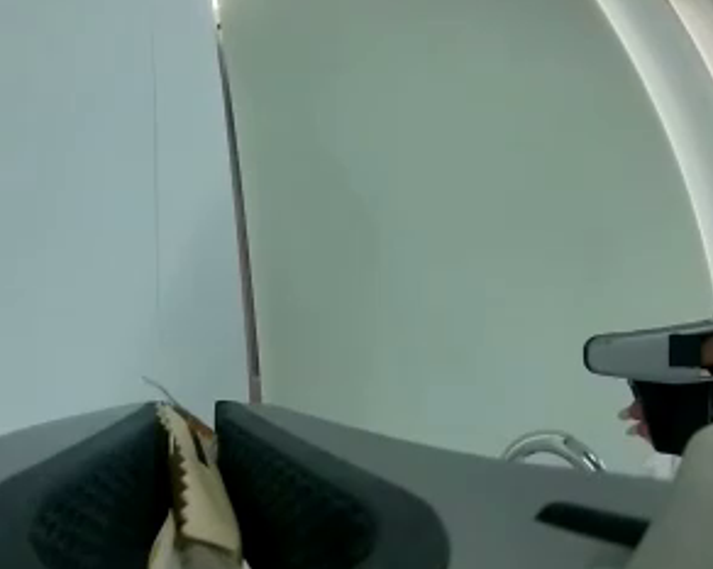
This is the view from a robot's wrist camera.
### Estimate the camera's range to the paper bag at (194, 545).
~3.3 inches

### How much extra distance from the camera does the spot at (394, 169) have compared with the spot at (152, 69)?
~12.4 inches

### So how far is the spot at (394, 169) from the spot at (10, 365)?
~28.6 inches

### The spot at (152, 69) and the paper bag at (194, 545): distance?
~22.7 inches

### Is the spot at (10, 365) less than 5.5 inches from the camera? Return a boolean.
false

